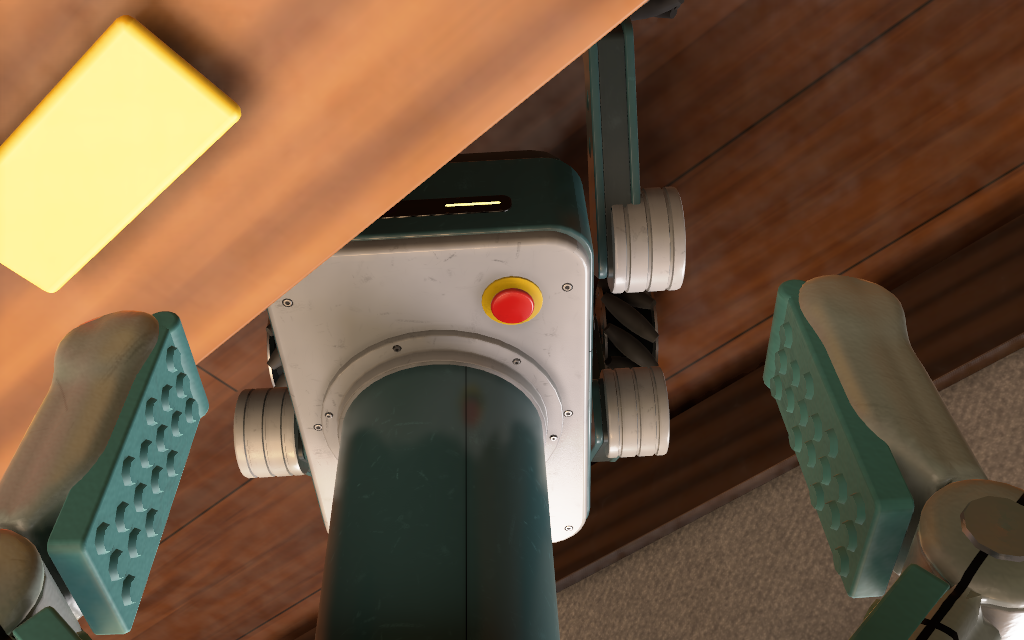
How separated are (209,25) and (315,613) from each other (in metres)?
1.649

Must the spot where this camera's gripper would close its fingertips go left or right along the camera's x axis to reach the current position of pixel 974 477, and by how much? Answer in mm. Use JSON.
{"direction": "right", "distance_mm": 47}

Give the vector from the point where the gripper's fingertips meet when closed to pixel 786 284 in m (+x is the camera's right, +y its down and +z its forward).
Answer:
(0.035, -0.007, -0.006)

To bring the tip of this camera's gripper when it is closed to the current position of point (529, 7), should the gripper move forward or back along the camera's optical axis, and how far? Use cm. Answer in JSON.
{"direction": "forward", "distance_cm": 22.0}

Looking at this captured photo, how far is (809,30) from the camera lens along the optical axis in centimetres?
111.6

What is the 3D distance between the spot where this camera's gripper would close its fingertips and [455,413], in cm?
62.4

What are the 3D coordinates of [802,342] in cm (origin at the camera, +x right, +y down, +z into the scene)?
(3.2, 0.2, 10.8)

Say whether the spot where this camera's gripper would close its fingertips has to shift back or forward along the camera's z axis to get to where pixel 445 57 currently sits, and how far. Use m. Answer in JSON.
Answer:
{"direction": "forward", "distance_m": 0.231}

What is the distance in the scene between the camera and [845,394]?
100 mm

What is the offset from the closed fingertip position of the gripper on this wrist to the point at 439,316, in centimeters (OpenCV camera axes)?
(-5.3, -0.5, 65.2)

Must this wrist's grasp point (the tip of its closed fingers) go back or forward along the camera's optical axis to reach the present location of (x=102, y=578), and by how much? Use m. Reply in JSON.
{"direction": "back", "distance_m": 0.027}

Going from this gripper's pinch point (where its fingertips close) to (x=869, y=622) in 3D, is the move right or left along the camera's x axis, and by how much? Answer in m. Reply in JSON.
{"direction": "right", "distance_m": 0.033}

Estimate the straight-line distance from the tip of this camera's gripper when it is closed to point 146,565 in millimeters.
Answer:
45

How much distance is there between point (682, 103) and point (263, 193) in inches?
34.10

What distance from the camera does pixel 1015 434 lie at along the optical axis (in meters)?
1.091

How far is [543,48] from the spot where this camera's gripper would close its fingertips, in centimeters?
25.1

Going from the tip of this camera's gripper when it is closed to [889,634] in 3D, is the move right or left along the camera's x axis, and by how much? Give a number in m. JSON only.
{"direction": "right", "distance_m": 0.034}

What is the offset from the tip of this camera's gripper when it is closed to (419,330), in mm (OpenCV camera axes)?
(-70, 6, 661)

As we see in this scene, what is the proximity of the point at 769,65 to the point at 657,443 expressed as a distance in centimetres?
48.1

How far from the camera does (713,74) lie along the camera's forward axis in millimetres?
1147
